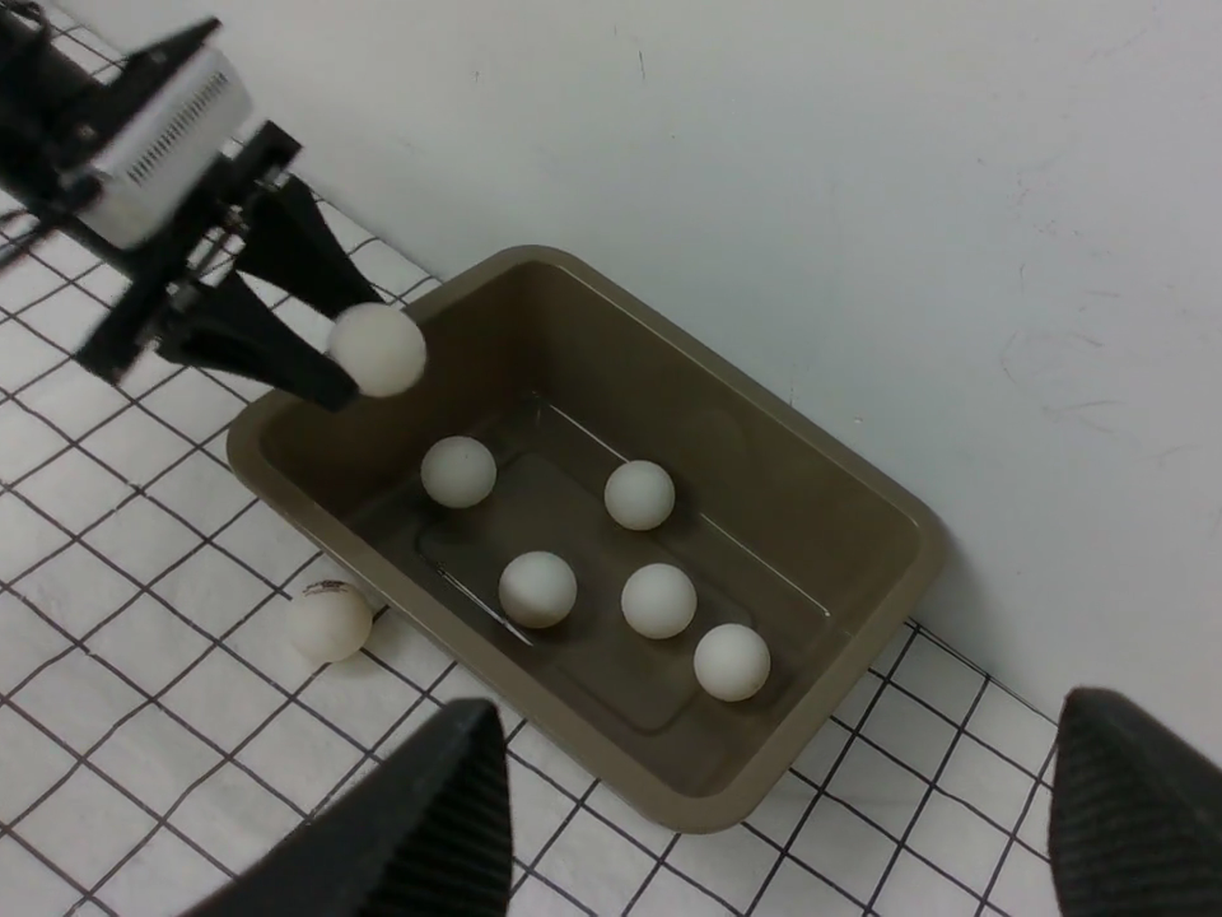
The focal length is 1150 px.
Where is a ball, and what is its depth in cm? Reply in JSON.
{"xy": [378, 348], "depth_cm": 48.6}
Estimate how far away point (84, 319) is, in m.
0.682
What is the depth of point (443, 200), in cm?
71.5
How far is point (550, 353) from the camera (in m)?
0.698
